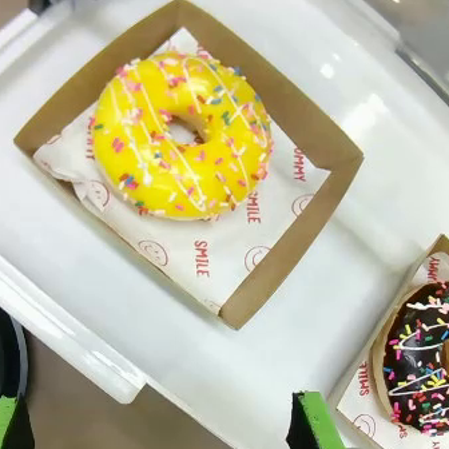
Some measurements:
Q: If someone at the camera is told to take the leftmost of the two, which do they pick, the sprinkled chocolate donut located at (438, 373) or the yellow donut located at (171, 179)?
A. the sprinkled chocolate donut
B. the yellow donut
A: B. the yellow donut
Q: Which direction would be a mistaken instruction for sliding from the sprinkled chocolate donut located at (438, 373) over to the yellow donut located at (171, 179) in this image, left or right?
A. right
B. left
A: A. right
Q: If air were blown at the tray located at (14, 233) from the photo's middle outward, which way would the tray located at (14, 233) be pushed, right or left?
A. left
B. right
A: A. left
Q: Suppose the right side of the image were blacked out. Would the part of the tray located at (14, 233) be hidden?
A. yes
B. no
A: B. no
